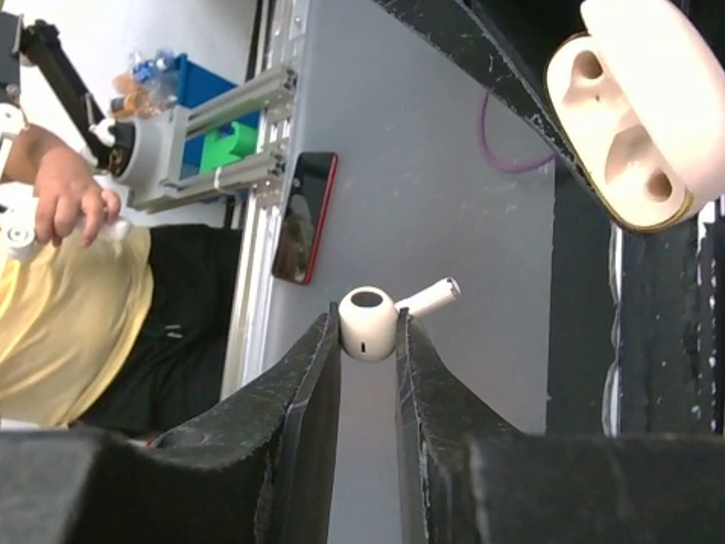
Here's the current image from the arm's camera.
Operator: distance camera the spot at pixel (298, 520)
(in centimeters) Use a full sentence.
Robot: Along the camera's viewing axis, the spot at pixel (298, 520) is 7.9 centimeters out.
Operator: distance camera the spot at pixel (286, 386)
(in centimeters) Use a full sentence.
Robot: Along the camera's viewing axis, the spot at pixel (286, 386) is 9.7 centimeters out.
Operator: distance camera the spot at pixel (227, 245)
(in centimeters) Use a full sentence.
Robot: Along the camera's viewing axis, the spot at pixel (227, 245) is 109.0 centimeters out.
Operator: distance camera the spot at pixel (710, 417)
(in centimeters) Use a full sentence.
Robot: Along the camera's viewing axis, the spot at pixel (710, 417) is 36.2 centimeters out.
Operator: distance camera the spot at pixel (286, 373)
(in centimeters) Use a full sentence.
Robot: Along the camera's viewing axis, the spot at pixel (286, 373) is 10.4 centimeters out.
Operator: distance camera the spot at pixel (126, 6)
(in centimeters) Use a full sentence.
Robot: Along the camera's viewing axis, the spot at pixel (126, 6) is 221.1 centimeters out.
